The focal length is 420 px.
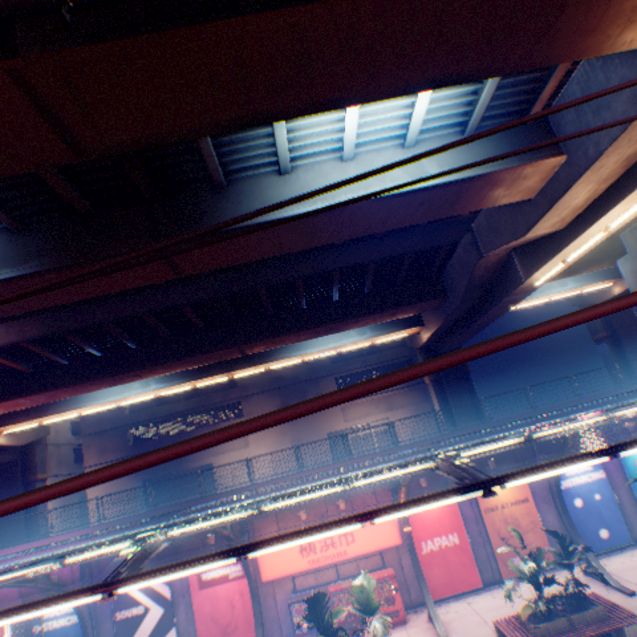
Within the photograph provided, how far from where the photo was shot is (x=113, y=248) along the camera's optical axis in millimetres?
11115

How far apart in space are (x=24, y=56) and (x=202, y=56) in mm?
2363

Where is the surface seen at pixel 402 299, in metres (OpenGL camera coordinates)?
(4.50, 0.97, -22.48)

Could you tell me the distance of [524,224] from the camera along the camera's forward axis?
14.3m

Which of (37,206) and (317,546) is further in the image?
(317,546)

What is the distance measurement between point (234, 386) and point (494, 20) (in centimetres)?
4006

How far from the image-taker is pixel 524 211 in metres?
14.2

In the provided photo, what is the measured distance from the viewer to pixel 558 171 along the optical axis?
12.2m

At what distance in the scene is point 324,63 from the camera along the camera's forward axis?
23.6ft

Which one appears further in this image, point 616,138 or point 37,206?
point 37,206

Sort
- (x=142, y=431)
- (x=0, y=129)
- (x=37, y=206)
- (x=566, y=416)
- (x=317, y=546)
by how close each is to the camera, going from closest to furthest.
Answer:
(x=0, y=129) < (x=37, y=206) < (x=566, y=416) < (x=317, y=546) < (x=142, y=431)

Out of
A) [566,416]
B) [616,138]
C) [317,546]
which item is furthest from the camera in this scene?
[317,546]

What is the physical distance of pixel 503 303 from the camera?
2056 cm

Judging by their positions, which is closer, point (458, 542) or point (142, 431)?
point (458, 542)

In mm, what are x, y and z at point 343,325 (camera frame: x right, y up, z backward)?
(1360, -444, -22921)

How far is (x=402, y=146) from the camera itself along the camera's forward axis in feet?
39.3

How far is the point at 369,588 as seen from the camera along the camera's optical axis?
14.2m

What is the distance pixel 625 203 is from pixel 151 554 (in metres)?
15.4

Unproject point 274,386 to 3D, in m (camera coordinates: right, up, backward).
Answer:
(-4.41, -6.96, -42.54)

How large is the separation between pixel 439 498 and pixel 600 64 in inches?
412

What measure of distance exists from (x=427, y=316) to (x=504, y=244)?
1103 centimetres

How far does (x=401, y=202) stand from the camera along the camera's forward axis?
12.1m

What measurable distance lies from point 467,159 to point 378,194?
10.1 meters
